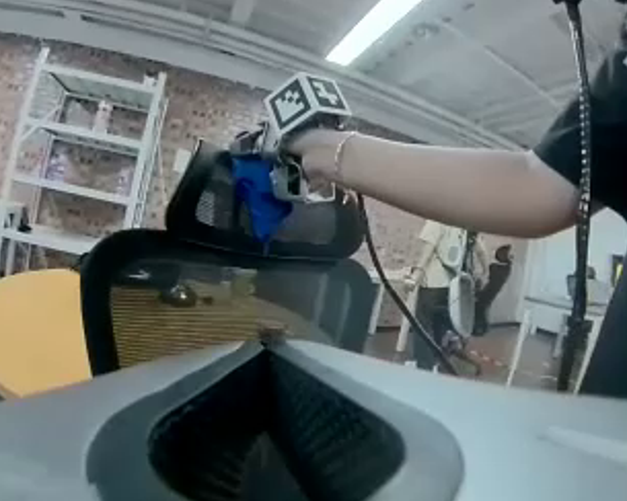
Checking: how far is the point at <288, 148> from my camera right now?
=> 0.4 m
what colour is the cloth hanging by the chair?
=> blue
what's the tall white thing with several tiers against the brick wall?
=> a shelving unit
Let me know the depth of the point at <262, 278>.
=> 0.5 m
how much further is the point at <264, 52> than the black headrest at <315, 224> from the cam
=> 1.9 m
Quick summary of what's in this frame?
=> A person's arm holds a handheld gripper with a blue cloth against a black mesh office chair, in a brick-walled room with white shelves and people in the background.
